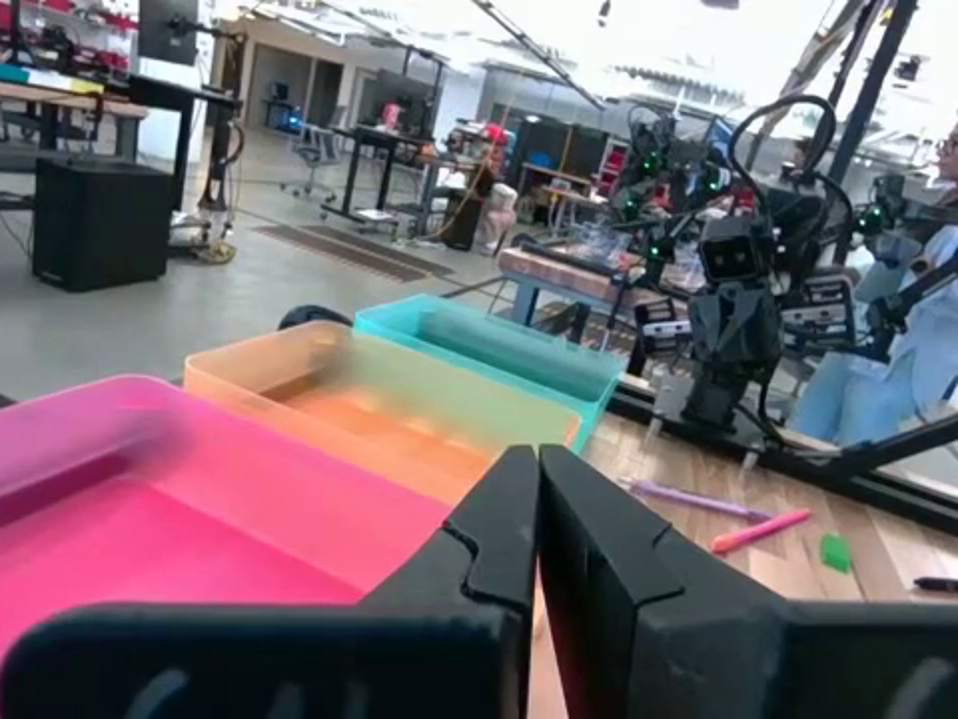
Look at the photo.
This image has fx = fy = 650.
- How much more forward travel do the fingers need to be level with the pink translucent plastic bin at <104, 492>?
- Approx. 23.7cm.
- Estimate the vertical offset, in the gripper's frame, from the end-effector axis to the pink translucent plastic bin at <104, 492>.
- Down 14.7cm.
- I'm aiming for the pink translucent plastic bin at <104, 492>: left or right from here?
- Left.
